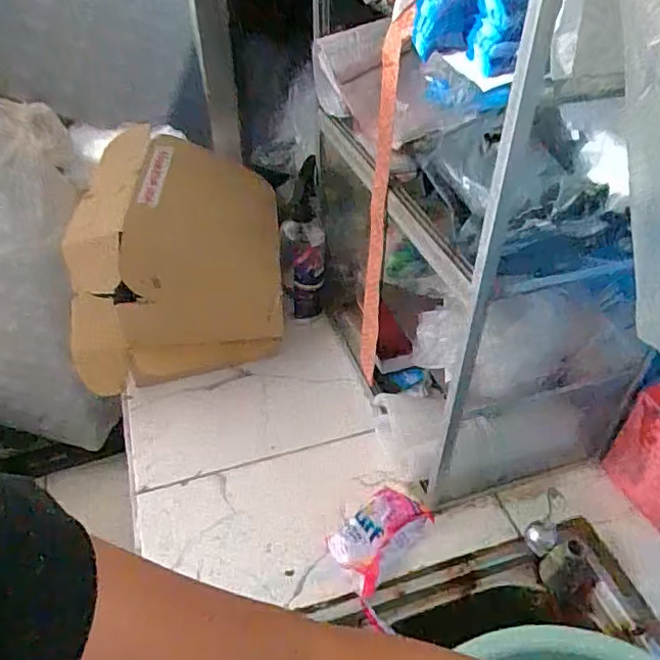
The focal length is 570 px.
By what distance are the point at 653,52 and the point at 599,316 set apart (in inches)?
12.03

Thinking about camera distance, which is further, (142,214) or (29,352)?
(29,352)

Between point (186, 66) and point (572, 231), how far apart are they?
1.33 metres

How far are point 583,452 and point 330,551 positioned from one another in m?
0.33

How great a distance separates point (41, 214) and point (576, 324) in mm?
1103

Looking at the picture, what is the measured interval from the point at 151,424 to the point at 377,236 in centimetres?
38.3

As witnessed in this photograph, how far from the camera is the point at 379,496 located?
61.7 cm

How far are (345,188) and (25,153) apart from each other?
0.81m

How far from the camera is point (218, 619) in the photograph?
0.29m

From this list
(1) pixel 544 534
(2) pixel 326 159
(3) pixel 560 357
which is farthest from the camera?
(2) pixel 326 159

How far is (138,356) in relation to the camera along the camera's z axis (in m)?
0.74

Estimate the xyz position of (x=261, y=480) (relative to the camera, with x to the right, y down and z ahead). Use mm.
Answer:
(-82, 180, 684)

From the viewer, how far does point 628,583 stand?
581 millimetres

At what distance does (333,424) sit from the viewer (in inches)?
29.50

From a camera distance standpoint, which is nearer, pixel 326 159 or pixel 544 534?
pixel 544 534

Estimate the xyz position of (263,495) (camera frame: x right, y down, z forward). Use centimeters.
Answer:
(-7.8, 19.2, 66.8)

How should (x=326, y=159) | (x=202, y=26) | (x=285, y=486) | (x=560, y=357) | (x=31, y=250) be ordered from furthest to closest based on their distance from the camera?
(x=202, y=26), (x=31, y=250), (x=326, y=159), (x=285, y=486), (x=560, y=357)

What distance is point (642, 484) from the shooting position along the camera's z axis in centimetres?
63.6

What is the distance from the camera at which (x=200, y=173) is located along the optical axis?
0.83m

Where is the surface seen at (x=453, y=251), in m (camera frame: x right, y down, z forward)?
(0.099, -0.063, 0.460)

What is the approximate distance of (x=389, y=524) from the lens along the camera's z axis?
0.61 metres

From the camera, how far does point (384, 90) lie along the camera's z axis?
0.53 m

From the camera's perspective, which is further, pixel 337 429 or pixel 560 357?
pixel 337 429
